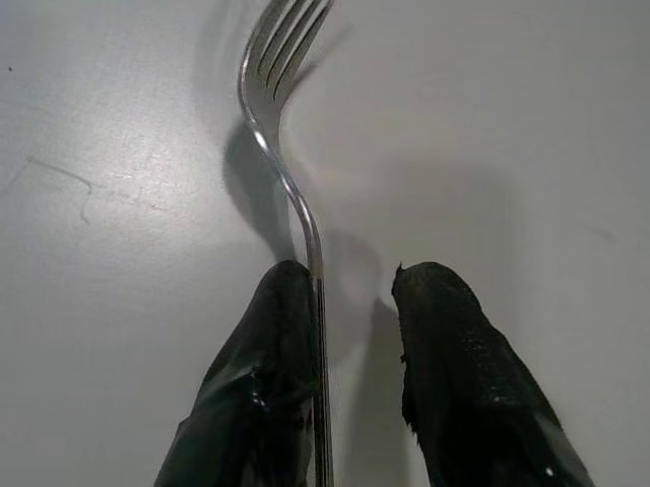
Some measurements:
(1) How much is the distance from point <165, 328> to point <75, 379> (m)? Digits only.
Solution: 0.02
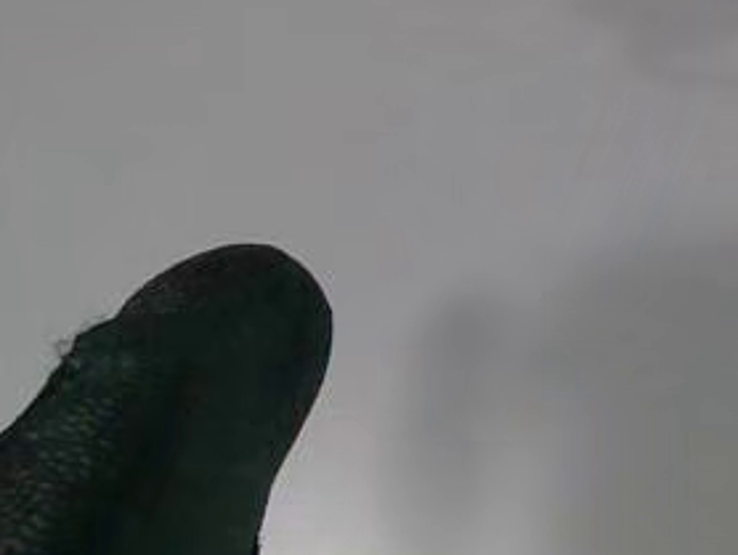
(2) How much is the distance from point <173, 471> to point <160, 296> (m)? Digits only.
Solution: 0.02
